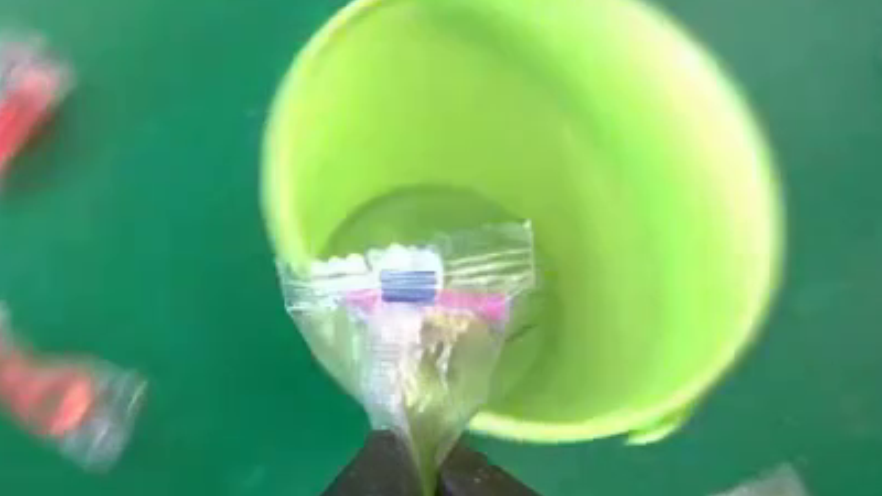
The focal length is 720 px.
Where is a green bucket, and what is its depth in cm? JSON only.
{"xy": [501, 93], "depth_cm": 26.4}
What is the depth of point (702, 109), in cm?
22.0
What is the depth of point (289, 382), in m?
0.293
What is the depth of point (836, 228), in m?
0.343
